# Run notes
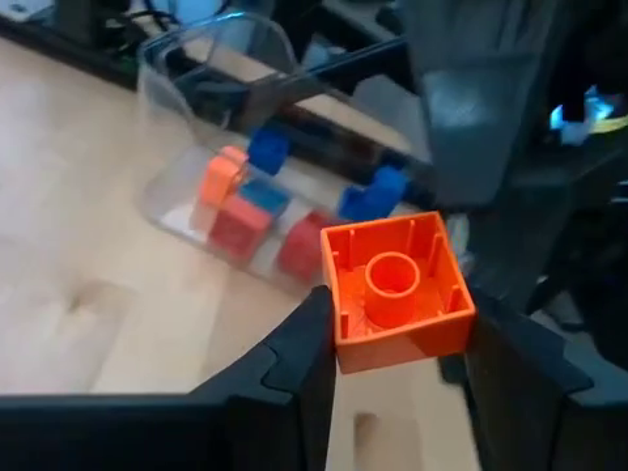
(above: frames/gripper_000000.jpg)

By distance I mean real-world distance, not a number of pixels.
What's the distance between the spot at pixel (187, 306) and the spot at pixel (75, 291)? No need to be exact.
0.06 meters.
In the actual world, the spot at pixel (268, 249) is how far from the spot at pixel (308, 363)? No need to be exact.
0.26 meters.
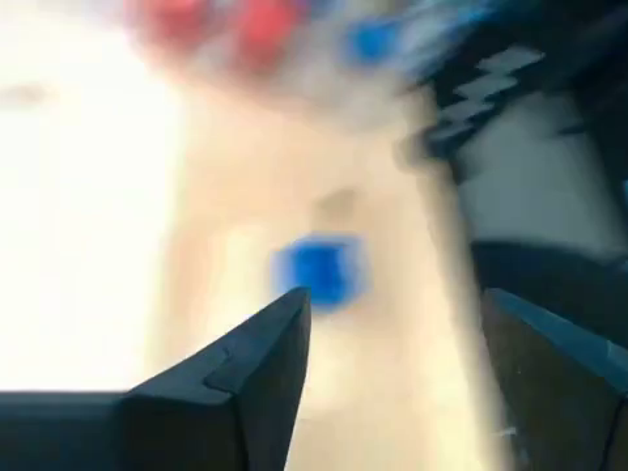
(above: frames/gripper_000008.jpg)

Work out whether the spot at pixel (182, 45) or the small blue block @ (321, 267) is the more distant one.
The spot at pixel (182, 45).
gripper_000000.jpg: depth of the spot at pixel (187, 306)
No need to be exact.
0.27 meters.
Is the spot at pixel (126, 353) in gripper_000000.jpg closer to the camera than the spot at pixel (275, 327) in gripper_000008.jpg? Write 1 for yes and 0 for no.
0
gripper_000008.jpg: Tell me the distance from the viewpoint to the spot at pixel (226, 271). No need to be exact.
0.23 meters.
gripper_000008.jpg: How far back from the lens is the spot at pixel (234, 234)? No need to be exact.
0.24 meters.
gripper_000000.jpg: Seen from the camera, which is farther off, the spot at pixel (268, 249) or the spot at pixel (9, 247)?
The spot at pixel (268, 249).
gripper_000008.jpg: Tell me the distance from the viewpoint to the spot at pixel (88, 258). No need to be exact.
0.21 meters.
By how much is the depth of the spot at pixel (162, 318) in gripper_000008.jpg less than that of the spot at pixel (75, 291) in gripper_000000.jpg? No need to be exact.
0.04 meters.
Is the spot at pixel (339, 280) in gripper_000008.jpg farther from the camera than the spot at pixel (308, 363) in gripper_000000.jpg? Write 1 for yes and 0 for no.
1
